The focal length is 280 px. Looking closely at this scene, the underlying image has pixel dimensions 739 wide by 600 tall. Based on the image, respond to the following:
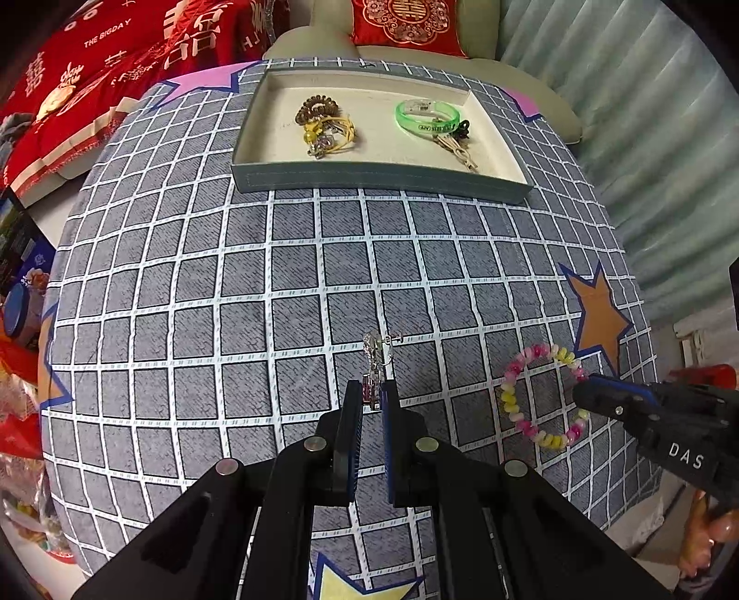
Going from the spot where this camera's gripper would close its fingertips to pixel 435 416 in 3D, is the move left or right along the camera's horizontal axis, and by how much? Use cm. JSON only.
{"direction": "right", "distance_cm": 4.4}

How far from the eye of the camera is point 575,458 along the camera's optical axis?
19.6 cm

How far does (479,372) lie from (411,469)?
153 millimetres

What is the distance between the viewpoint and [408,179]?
230mm

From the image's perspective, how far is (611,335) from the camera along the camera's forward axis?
0.251 metres

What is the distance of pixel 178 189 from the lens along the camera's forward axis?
0.682ft

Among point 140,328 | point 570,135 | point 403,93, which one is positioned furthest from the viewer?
point 570,135

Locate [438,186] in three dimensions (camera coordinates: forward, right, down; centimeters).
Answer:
(24.2, 6.1, -12.1)

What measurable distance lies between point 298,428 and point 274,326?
71mm

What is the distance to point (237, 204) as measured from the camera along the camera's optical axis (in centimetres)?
21.1

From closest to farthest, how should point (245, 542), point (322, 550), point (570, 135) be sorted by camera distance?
point (245, 542) < point (322, 550) < point (570, 135)

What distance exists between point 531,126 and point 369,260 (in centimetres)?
44.6

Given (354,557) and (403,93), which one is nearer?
(354,557)

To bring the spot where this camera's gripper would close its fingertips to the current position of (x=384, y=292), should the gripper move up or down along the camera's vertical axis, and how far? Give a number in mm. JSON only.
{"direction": "up", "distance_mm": 52}

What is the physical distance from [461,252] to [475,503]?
21.8 centimetres

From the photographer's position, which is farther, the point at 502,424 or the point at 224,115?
the point at 224,115

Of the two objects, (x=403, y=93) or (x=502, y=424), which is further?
(x=403, y=93)

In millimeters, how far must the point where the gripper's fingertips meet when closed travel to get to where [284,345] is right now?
82

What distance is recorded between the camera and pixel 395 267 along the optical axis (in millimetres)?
219

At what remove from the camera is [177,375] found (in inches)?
6.46

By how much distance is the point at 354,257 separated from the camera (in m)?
0.215

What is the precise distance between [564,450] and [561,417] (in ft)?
0.111

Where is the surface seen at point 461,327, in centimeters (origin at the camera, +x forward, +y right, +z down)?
(21.3, 6.9, 0.9)

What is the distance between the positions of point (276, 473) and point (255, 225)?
19.9 centimetres

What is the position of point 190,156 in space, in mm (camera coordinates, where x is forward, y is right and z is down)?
(222, -193, -169)

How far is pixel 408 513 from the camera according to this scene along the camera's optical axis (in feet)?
0.536

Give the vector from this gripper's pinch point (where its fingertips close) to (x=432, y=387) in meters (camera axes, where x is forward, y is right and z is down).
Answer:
(0.065, 0.043, 0.016)
